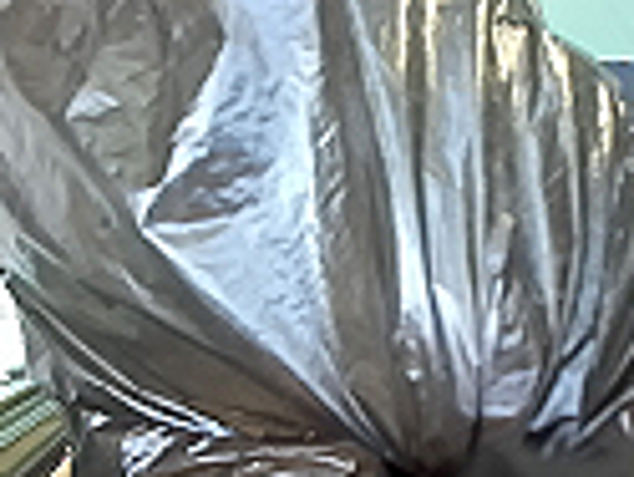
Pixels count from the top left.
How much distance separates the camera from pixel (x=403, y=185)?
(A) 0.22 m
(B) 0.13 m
B
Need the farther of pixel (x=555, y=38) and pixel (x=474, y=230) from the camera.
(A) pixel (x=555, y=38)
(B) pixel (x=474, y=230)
A
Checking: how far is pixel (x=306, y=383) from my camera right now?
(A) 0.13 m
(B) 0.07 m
A
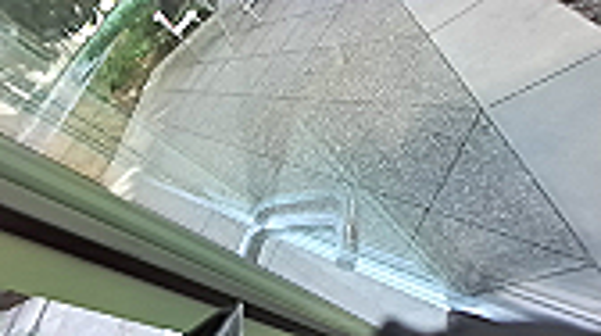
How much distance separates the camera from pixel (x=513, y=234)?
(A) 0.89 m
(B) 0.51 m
A
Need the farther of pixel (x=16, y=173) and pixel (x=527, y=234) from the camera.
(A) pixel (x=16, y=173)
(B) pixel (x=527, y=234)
B
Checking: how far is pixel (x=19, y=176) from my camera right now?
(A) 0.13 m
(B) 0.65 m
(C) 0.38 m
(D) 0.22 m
D
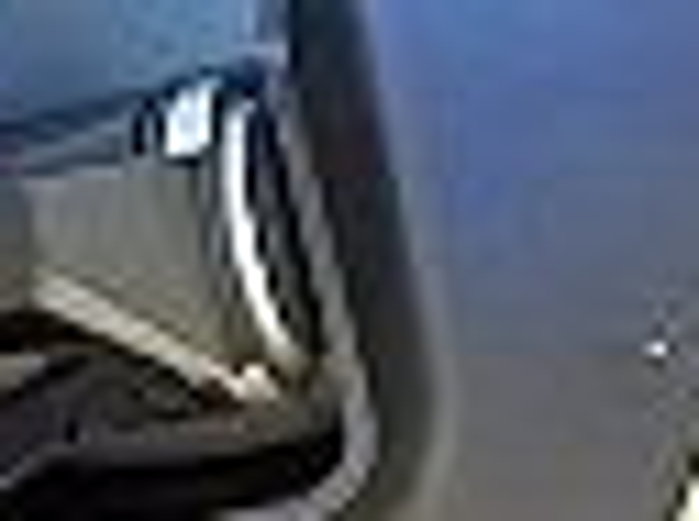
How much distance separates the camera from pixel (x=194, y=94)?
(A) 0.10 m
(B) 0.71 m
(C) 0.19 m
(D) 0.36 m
D
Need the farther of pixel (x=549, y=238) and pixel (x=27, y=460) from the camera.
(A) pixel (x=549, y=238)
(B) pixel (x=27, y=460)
A
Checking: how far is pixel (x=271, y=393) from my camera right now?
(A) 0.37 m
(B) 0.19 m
A
